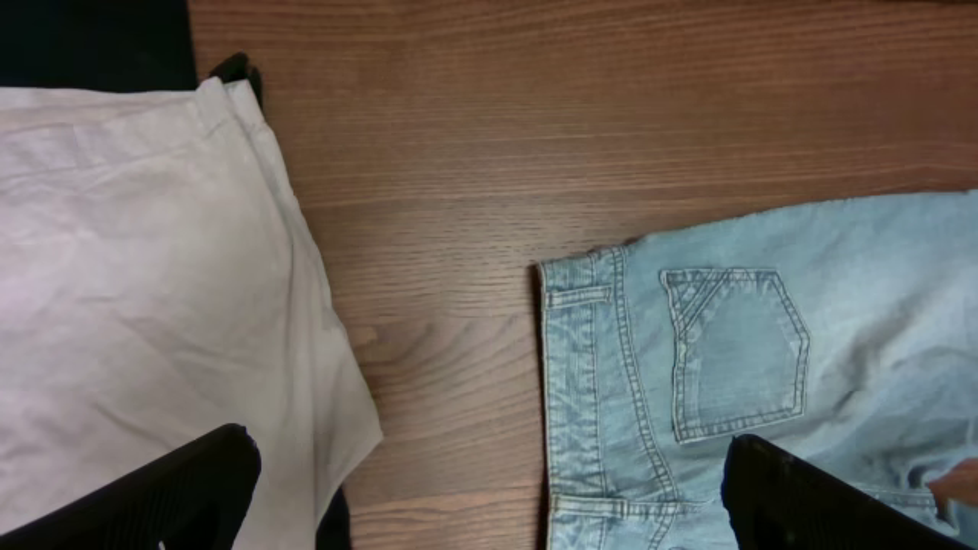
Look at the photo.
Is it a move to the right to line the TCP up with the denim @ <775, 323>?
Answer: yep
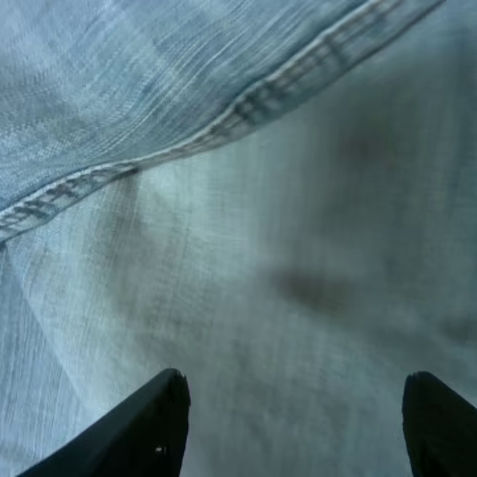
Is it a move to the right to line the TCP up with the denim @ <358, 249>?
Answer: yep
